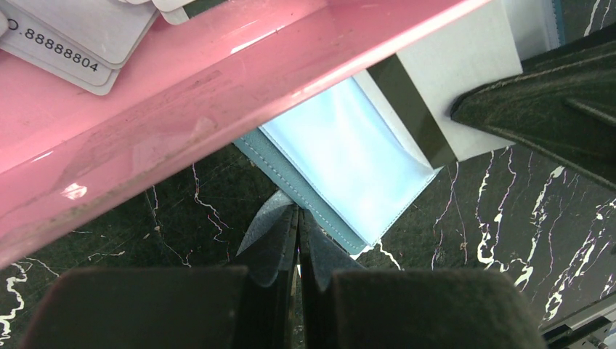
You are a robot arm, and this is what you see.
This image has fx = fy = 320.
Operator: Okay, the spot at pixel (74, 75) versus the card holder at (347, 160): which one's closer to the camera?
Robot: The spot at pixel (74, 75).
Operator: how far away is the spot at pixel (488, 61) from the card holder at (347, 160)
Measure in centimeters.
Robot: 6.6 centimeters.
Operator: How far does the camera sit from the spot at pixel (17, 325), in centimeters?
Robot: 12.5 centimeters.
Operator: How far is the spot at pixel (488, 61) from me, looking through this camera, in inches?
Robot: 4.6 inches.
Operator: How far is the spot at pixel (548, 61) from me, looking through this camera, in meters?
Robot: 0.111 meters.
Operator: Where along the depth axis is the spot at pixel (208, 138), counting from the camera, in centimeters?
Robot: 5.1 centimeters.
